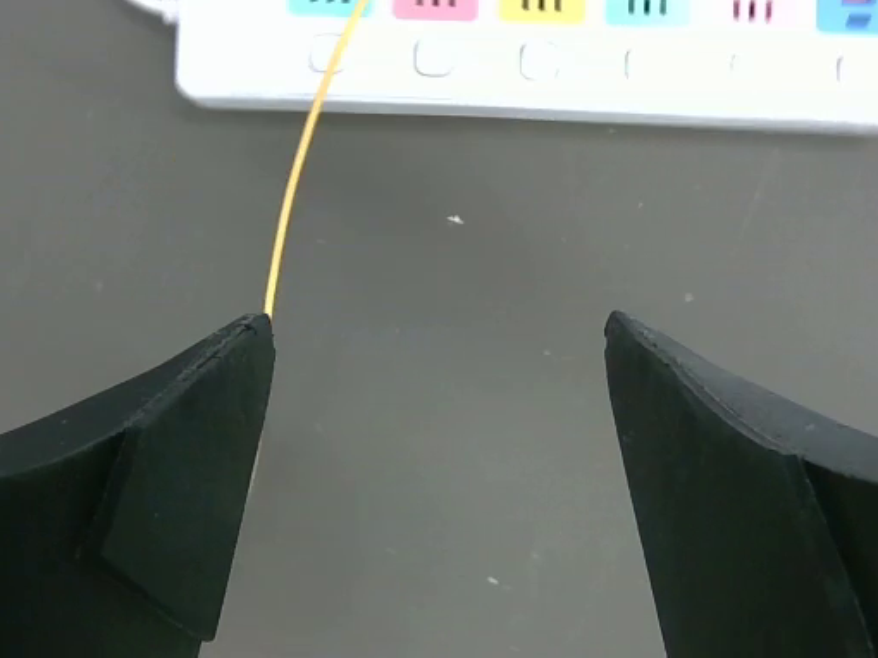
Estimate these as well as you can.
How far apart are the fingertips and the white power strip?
From the end effector fingertips to the white power strip it is 20.4 cm.
